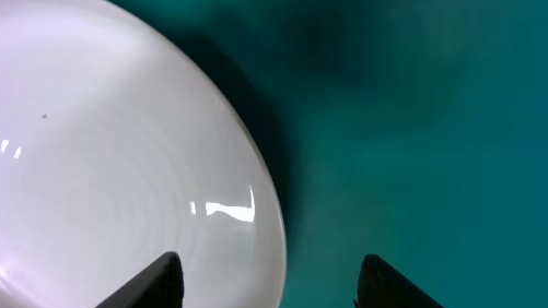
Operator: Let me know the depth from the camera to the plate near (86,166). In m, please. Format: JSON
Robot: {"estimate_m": 0.15}
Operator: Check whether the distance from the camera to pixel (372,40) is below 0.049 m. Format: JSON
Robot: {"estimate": false}
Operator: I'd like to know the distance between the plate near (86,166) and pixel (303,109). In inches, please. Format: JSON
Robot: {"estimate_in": 4}
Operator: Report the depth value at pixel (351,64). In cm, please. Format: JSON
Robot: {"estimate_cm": 12}
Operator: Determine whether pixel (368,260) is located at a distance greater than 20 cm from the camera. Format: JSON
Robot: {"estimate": false}
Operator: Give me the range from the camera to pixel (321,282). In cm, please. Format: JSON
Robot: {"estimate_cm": 15}
